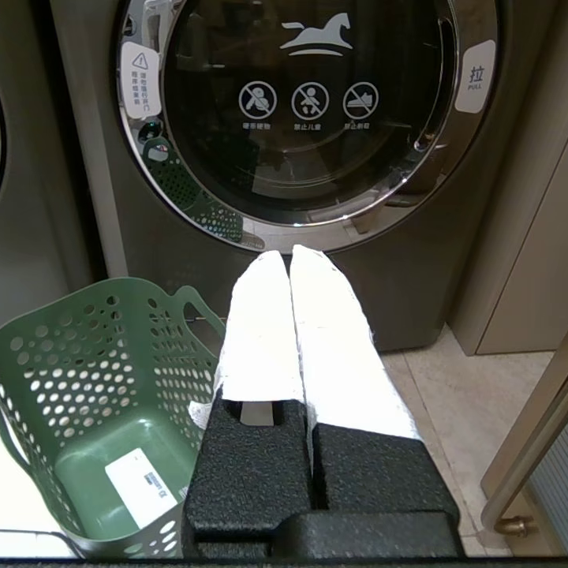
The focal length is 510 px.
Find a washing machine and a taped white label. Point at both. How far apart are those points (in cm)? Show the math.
Washing machine: at (294, 121), depth ~ 71.8 cm
Taped white label: at (147, 498), depth ~ 82.1 cm
Gap across the image ~ 62.4 cm
Depth gap = 82.1 - 71.8 = 10.3 cm
Straight-line distance = sqrt(gap across the image**2 + depth gap**2) = sqrt(62.4**2 + 10.3**2) = 63.2 cm
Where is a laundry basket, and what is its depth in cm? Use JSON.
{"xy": [98, 368], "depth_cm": 84.4}
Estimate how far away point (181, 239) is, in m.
0.832
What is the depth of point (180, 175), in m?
0.749
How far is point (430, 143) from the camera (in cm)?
74.7
